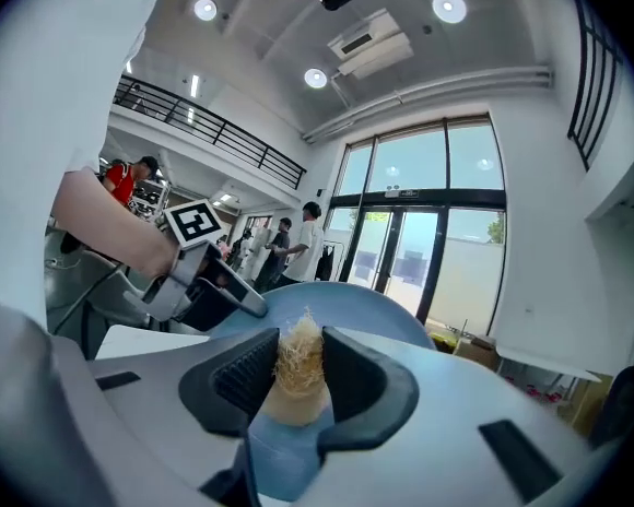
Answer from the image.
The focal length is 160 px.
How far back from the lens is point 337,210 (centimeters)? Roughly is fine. 381 centimeters.
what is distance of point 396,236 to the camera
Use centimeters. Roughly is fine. 271 centimeters.
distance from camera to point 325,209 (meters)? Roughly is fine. 3.83 meters.
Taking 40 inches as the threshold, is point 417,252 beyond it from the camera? Yes.
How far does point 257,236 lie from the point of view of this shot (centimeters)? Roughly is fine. 471 centimeters.
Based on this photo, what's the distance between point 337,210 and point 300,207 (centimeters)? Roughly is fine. 112 centimeters.
